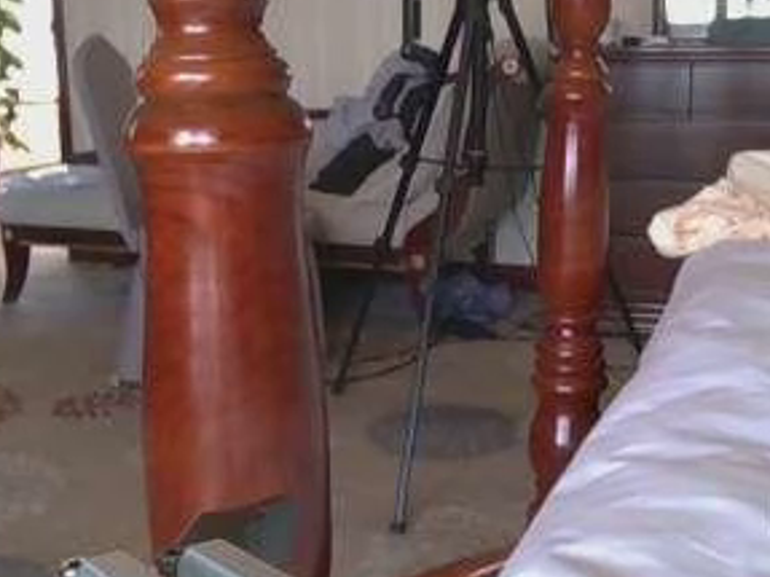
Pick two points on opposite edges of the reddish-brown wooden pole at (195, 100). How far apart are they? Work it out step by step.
Physical size ≈ 6.9 cm
Edge pixels: (142, 103), (289, 95)
Size in pixels = √((289 − 142)² + (103 − 95)²) = 147 px
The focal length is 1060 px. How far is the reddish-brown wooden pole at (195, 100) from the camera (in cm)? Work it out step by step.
Depth = focal length × physical size ÷ size in pixels = 1060 × 6.9 ÷ 147 = 49.8 cm
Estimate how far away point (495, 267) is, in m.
3.888
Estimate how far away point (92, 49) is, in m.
2.705
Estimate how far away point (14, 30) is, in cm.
494.4
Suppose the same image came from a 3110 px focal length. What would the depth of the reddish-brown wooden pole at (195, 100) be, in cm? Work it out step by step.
Depth = focal length × physical size ÷ size in pixels = 3110 × 6.9 ÷ 147 = 146.0 cm
